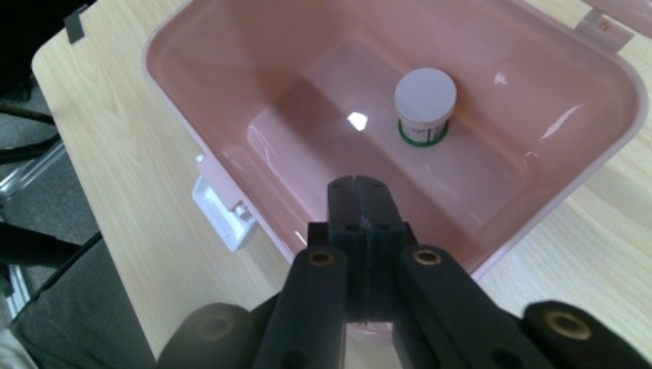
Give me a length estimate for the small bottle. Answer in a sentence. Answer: The longest visible dimension of the small bottle is 2.4 inches.
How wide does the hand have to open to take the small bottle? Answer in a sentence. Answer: The estimated width of the small bottle is 1.4 inches.
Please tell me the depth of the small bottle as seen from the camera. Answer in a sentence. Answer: From the lens, the small bottle is about 9.0 inches away.
